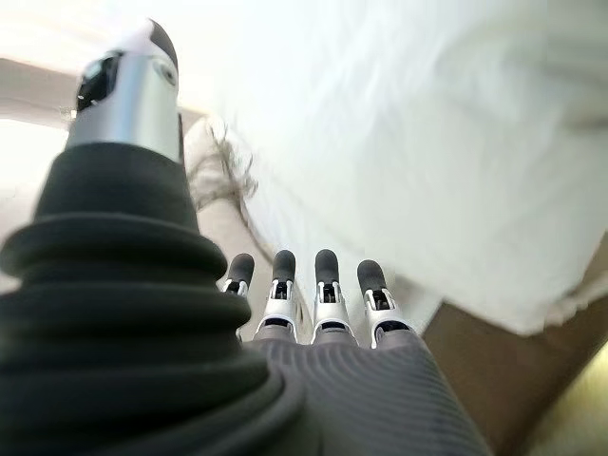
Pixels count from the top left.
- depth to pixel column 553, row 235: 9 in
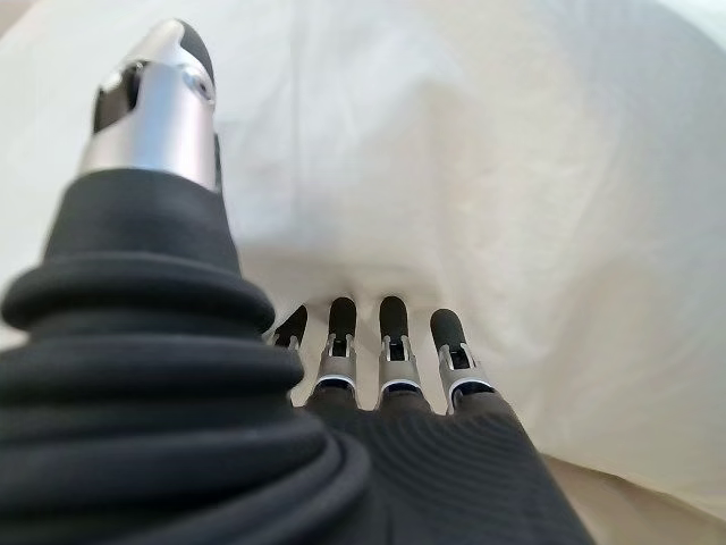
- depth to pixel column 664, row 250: 7 in
